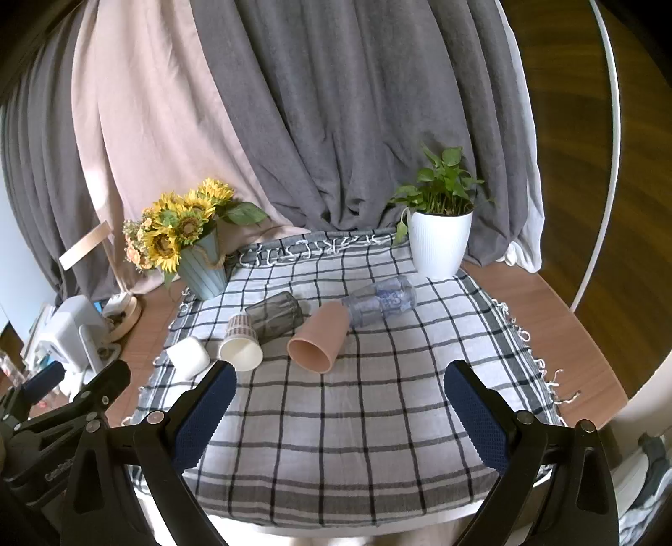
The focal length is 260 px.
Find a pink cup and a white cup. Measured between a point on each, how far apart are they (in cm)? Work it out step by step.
Pink cup: pixel (325, 334), depth ≈ 37.2 cm
White cup: pixel (239, 347), depth ≈ 38.3 cm
Difference in the image plane ≈ 14.2 cm
Depth difference = 38.3 − 37.2 = 1.1 cm
Straight-line distance = √(difference in the image plane² + depth difference²) = √(14.2² + 1.1²) = 14.2 cm
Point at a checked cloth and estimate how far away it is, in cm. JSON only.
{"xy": [367, 442], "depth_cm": 28.9}
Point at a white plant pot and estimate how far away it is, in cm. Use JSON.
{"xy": [439, 240], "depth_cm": 46.5}
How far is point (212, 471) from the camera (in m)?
0.261
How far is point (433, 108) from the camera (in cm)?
41.3
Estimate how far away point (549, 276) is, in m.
0.461
